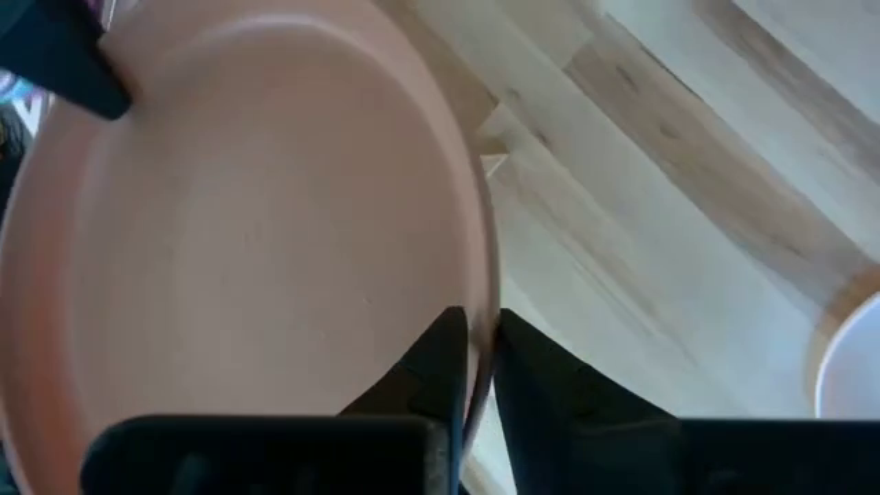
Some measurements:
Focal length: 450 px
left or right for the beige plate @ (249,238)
Left.
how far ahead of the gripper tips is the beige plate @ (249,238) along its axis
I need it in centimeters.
Approx. 4.0 centimeters.
